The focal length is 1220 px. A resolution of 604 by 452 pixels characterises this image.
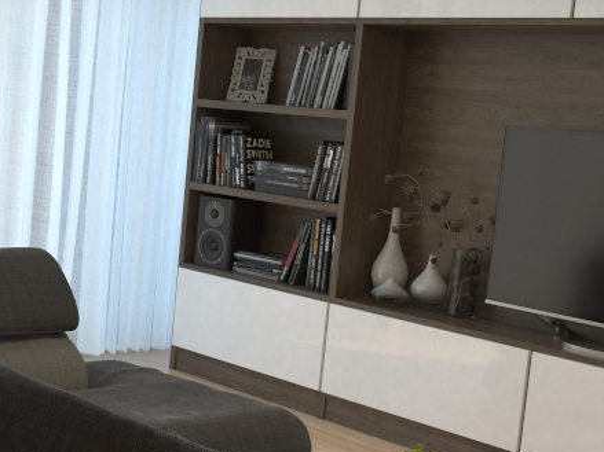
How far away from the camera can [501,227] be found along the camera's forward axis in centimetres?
480

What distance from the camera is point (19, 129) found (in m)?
5.47

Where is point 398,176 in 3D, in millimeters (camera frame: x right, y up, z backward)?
(413, 213, -5332)

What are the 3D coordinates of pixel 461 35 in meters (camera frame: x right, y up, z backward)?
(0.65, 0.78, -5.11)

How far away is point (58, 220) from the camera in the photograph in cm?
567

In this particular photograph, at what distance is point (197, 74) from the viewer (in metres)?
5.78

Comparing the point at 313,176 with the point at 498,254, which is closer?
the point at 498,254

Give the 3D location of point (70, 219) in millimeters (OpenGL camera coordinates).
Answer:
(-1100, 33, -5751)

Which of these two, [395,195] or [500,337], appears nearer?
[500,337]

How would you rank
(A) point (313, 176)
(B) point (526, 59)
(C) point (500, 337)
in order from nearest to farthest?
(C) point (500, 337) < (B) point (526, 59) < (A) point (313, 176)

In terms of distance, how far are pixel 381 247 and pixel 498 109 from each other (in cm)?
80

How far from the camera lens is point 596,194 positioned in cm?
451

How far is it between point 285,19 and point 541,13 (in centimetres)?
131

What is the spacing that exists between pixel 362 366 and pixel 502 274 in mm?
695

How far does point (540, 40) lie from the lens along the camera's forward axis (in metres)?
4.85

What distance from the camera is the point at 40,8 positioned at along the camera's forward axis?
5506mm

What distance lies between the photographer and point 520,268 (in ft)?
15.5

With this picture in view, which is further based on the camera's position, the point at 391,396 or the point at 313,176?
the point at 313,176

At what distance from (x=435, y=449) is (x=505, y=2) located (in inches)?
67.9

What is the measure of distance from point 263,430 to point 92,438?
2.46m

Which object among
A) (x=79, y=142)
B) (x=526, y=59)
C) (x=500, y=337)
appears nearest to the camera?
(x=500, y=337)

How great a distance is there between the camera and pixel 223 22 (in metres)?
5.66

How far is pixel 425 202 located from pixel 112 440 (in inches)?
168
